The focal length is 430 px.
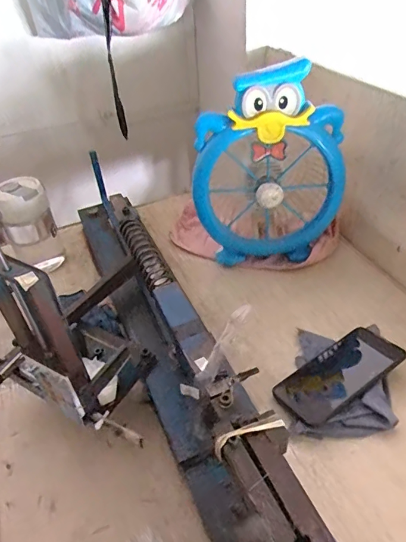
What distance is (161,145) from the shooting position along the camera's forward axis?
1.27 metres

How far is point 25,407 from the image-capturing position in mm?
566

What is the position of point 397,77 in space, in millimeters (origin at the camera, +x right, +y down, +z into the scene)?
(603, -600, 1345)

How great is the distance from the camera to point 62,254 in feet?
2.61

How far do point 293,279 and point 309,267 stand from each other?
35mm

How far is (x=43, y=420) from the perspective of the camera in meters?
0.55

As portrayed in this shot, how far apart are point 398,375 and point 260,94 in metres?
0.41

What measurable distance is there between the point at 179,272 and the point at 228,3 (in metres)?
0.66

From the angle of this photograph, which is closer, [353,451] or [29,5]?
[353,451]

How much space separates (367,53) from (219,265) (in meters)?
0.87

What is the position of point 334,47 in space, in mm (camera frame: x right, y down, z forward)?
(340, -577, 1121)

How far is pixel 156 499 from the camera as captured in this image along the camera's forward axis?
46.7 cm

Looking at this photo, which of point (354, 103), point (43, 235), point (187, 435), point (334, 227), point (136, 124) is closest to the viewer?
point (187, 435)

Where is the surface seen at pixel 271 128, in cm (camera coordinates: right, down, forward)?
(9.4, -19.6, 60.1)

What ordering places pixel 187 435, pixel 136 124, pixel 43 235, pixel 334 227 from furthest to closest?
pixel 136 124 → pixel 43 235 → pixel 334 227 → pixel 187 435

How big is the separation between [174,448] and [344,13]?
1103mm

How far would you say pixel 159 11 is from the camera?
82.4 centimetres

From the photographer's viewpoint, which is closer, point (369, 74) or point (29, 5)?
point (29, 5)

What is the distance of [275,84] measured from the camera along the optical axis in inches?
22.69

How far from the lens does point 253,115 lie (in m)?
0.59

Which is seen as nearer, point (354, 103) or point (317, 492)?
point (317, 492)

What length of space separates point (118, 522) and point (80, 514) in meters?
0.05

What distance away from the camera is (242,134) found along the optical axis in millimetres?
610
